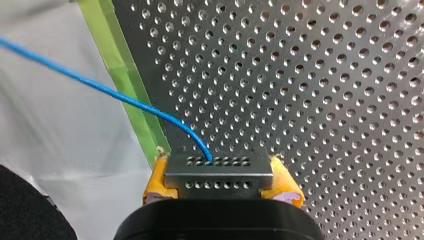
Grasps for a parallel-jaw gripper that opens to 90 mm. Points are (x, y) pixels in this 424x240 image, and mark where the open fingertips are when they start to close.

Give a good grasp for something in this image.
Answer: [[99, 59], [111, 102]]

